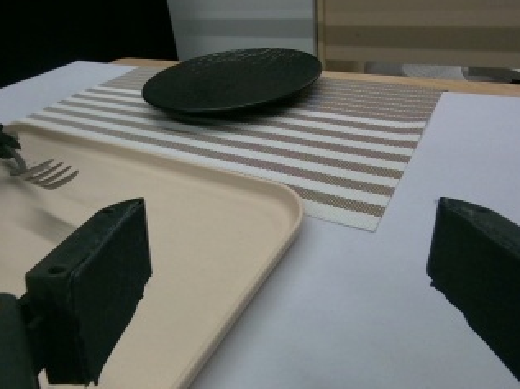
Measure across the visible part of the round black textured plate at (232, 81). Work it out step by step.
Physical size ~ 20.1 cm
Edge pixels: (143, 95), (320, 65)
Size in the image = sqrt((320 - 143)**2 + (95 - 65)**2) = 180 px
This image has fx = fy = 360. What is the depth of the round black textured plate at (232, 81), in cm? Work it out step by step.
Distance from the camera = focal length * physical size / size in the image = 360 * 20.1 / 180 = 40.2 cm
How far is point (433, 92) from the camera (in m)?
0.364
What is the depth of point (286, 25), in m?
1.466
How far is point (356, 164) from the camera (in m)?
0.273
